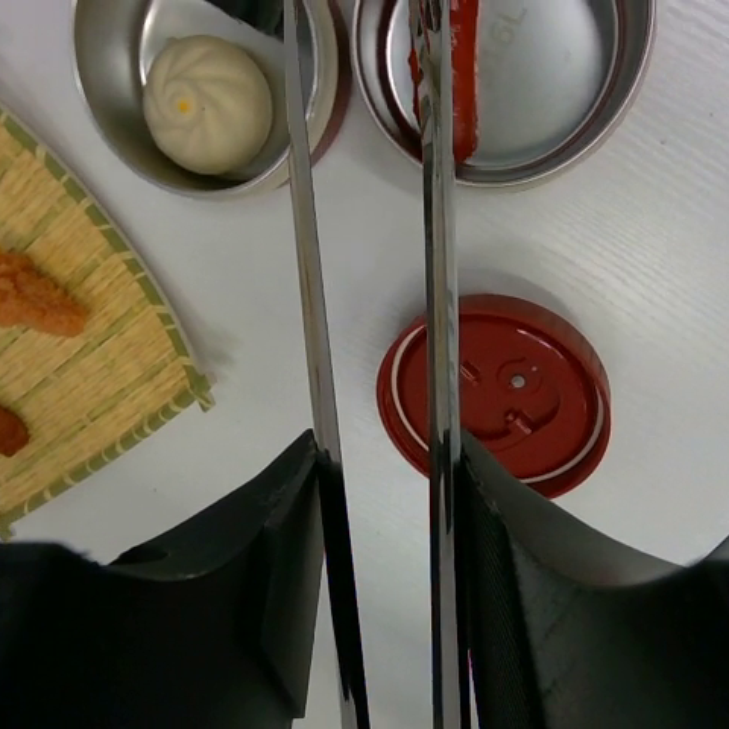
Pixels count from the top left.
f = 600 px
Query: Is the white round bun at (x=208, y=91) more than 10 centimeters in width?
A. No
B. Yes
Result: A. No
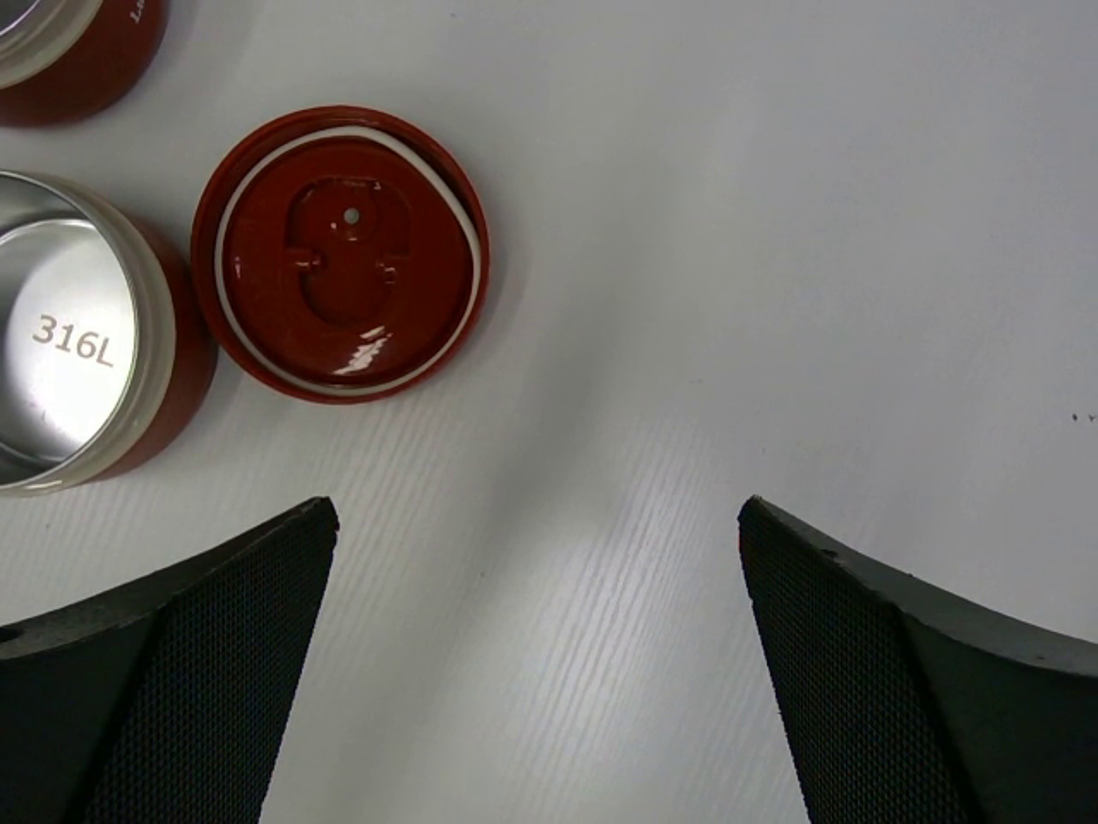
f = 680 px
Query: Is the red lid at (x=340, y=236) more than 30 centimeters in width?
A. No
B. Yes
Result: A. No
